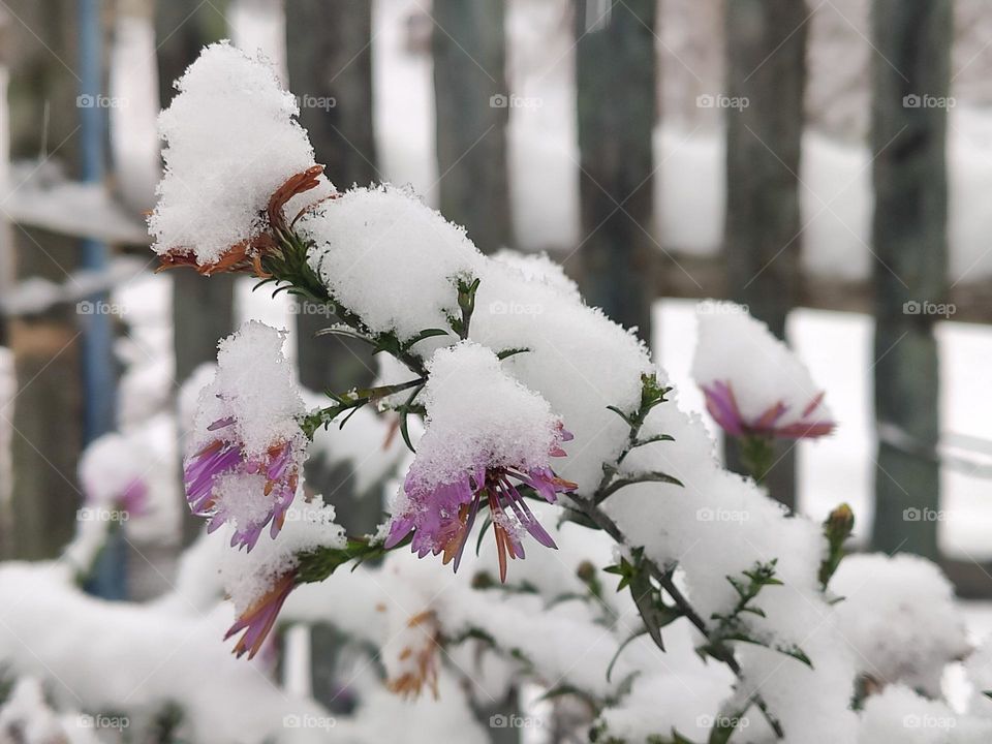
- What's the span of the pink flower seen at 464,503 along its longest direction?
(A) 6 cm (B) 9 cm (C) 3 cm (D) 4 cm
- (C) 3 cm
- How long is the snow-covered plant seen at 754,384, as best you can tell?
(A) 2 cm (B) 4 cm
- (B) 4 cm
